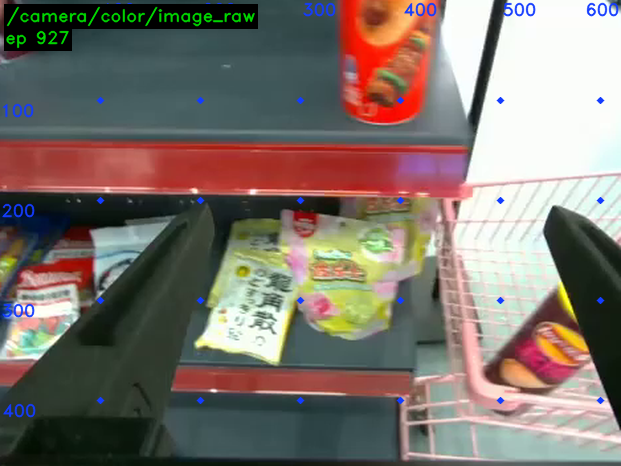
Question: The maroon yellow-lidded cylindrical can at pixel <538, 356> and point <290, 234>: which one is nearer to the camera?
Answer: maroon yellow-lidded cylindrical can at pixel <538, 356>

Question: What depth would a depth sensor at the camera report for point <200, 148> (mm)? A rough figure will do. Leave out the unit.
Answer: 340

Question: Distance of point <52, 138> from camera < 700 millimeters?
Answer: Yep.

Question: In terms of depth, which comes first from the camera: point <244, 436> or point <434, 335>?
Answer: point <244, 436>

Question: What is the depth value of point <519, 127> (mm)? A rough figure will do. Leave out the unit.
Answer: 1873

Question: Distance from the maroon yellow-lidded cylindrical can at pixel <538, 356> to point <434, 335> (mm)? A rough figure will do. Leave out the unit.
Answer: 793

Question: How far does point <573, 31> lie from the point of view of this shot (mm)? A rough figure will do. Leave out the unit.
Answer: 2373

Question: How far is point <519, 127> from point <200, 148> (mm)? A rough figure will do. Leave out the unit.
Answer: 1879

